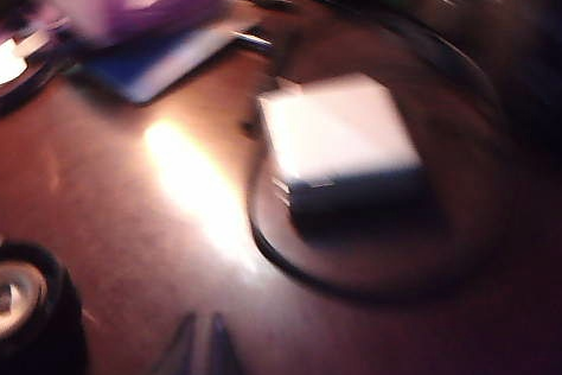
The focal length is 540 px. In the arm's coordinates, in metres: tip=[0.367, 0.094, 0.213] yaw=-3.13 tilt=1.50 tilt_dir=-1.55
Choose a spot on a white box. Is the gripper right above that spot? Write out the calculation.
White box: pixel (342, 140)
Going straight down, the gripper lands: below the picture
Gap right in the picture ≈ 0.046 m
Gap up in the picture ≈ 0.200 m
Picture right, in the arm's axes = (cos(yaw), sin(yaw)) = (cos(-3.13), sin(-3.13)) = (-1.000, -0.012)
Picture up, in the arm's axes = (-sin(yaw), cos(yaw)) = (0.012, -1.000)
Move = gap right · picture right + gap up · picture up = 0.046 · (-1.000, -0.012) + 0.200 · (0.012, -1.000) = (-0.044, -0.201) m
Target = tip + move = (0.367, 0.094) + (-0.044, -0.201) = (0.323, -0.107) m
Length of the move = √((-0.044)² + (-0.201)²) = 0.206 m
Lined up (within 0.02 m)? 0.206 ≥ 0.02, so no
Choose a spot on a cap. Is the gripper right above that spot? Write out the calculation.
Cap: pixel (1, 307)
Going straight down, the gripper lands: below the picture
Gap right in the picture ≈ -0.125 m
Gap up in the picture ≈ 0.095 m
Picture right, in the arm's axes = (cos(yaw), sin(yaw)) = (cos(-3.13), sin(-3.13)) = (-1.000, -0.012)
Picture up, in the arm's axes = (-sin(yaw), cos(yaw)) = (0.012, -1.000)
Move = gap right · picture right + gap up · picture up = -0.125 · (-1.000, -0.012) + 0.095 · (0.012, -1.000) = (0.126, -0.093) m
Target = tip + move = (0.367, 0.094) + (0.126, -0.093) = (0.493, 0.001) m
Length of the move = √(0.126² + (-0.093)²) = 0.157 m
Lined up (within 0.02 m)? 0.157 ≥ 0.02, so no
